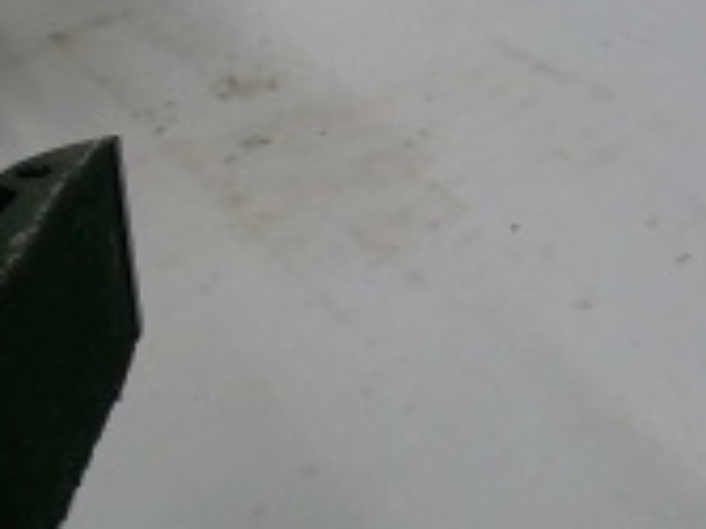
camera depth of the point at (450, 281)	232 millimetres
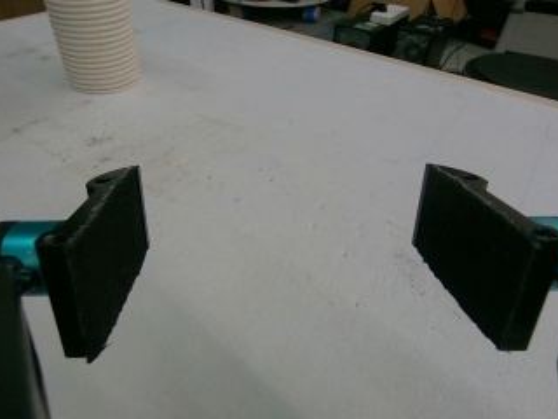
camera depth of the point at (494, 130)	339 millimetres
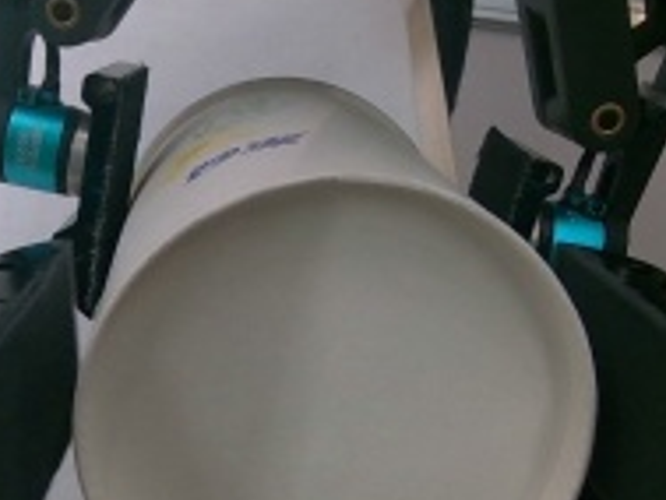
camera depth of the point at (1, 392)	73 millimetres
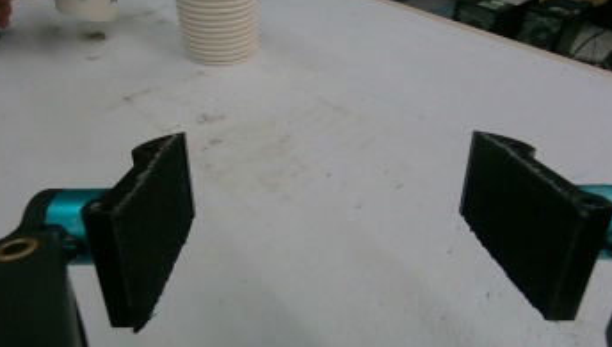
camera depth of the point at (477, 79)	352 millimetres
